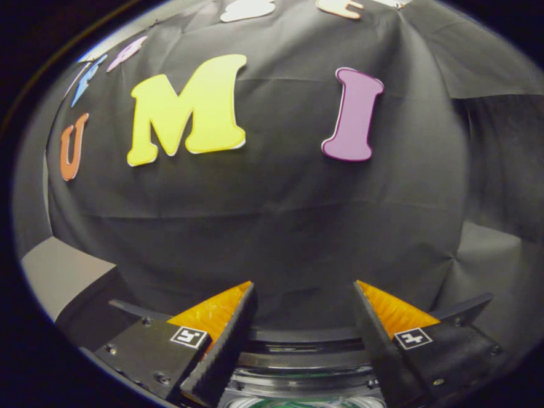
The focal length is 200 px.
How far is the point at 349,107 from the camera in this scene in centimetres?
39.9

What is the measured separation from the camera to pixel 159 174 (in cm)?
47.0

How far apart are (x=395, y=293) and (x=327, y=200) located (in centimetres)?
40.5

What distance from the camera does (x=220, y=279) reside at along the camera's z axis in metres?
0.553

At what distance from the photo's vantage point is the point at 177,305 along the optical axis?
597mm

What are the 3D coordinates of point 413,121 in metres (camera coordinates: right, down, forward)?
(0.351, -0.255, 0.370)

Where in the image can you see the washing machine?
[303, 357]

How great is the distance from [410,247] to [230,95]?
2.136ft

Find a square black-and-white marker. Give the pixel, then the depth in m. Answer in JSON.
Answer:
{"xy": [189, 337], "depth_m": 0.064}

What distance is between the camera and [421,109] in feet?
1.144

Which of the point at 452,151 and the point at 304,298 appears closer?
the point at 452,151

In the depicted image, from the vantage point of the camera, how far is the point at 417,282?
423 mm

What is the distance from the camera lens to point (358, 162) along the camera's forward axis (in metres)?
0.450

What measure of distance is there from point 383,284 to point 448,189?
0.378m

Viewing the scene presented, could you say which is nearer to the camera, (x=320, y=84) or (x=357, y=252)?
(x=320, y=84)

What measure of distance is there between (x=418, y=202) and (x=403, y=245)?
0.471 ft

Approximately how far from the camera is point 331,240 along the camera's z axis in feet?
1.665

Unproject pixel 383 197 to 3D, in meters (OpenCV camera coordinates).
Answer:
(0.285, -0.020, 0.453)
